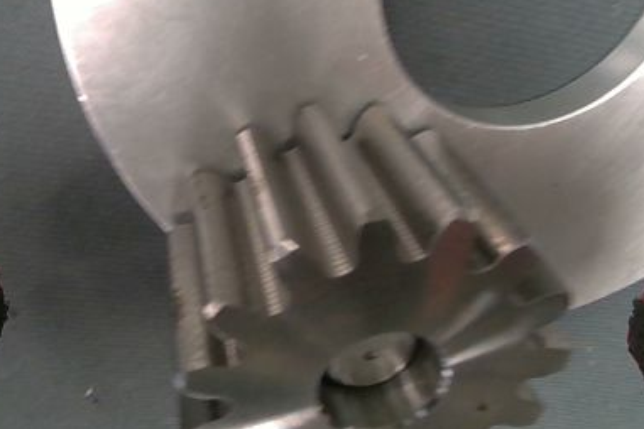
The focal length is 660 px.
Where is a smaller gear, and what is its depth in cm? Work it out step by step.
Location: (365, 303)
Edge pixels: (180, 320), (563, 293)
Size in pixels = sqrt((563 - 180)^2 + (320 - 293)^2) = 384 px
Actual size: about 4.8 cm
Distance = focal length * actual size / size in pixels = 660 * 4.8 / 384 = 8.2 cm
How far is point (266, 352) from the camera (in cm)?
7.9
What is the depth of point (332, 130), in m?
0.092
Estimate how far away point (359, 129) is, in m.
0.095
